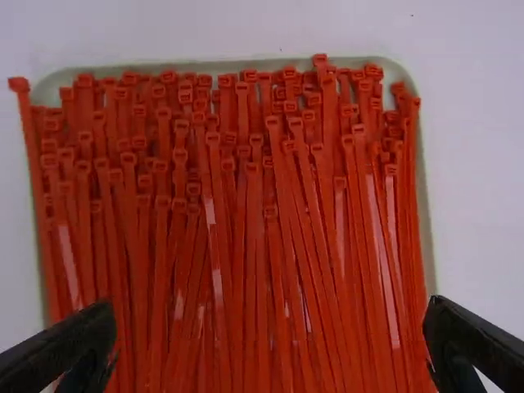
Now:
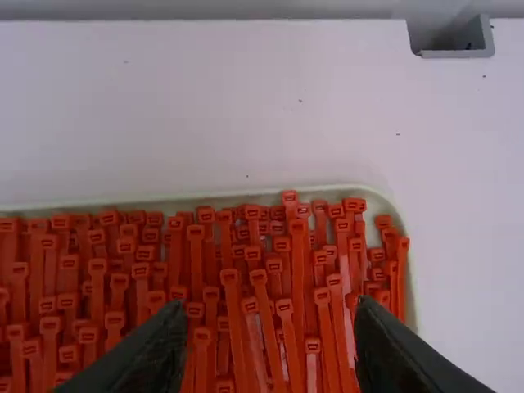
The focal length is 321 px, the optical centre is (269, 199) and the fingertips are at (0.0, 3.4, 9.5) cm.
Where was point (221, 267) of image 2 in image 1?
[263, 120]
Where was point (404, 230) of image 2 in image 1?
[416, 92]
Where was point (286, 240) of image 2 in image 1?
[318, 94]
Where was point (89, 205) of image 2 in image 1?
[151, 66]
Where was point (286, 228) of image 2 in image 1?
[317, 86]
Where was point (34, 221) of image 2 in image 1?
[107, 79]
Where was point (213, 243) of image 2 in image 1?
[256, 100]
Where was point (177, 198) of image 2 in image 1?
[224, 61]
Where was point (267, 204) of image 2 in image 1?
[299, 70]
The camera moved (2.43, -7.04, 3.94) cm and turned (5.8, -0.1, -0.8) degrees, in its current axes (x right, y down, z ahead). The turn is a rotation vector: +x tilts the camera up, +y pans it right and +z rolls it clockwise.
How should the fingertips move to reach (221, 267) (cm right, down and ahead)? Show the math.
Match in image 1: (263, 120)
Lens distortion: small
Corrected for the turn = (263, 120) rotated by (-5.8, 0.1, 0.8) degrees = (265, 154)
Disparity in y = 154 - 267 = -113 px
Pixels from centre = 154 - 199 = -45 px
Depth = (focal length · move down - pixels from centre · move ahead) / disparity = (321 · (-7.04) - (-45) · 3.94) / (-113) = (-2259.84 - (-177.3)) / (-113) = -2082.54 / (-113) = 18.4 cm
Right of the camera = (x - centre x) · depth / focal length = (221 - 269) · 18.4 / 321 = -2.8 cm
Down from the camera = (y - centre y) · depth / focal length = (267 - 199) · 18.4 / 321 = 3.9 cm
From the fingertips = (right, down, depth) - fingertips = (-2.8, 3.9, 18.4) - (0.0, 3.4, 9.5) = (-2.8, 0.5, 8.9) cm
Between the fingers? no
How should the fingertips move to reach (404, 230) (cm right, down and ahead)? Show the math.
Match in image 1: (416, 92)
Lens distortion: small
Corrected for the turn = (416, 92) rotated by (-5.8, 0.1, 0.8) degrees = (414, 129)
Disparity in y = 129 - 230 = -101 px
Pixels from centre = 129 - 199 = -70 px
Depth = (focal length · move down - pixels from centre · move ahead) / disparity = (321 · (-7.04) - (-70) · 3.94) / (-101) = (-2259.84 - (-275.8)) / (-101) = -1984.04 / (-101) = 19.6 cm
Right of the camera = (x - centre x) · depth / focal length = (404 - 269) · 19.6 / 321 = 8.2 cm
Down from the camera = (y - centre y) · depth / focal length = (230 - 199) · 19.6 / 321 = 1.9 cm
From the fingertips = (right, down, depth) - fingertips = (8.2, 1.9, 19.6) - (0.0, 3.4, 9.5) = (8.2, -1.5, 10.1) cm
Between the fingers? no
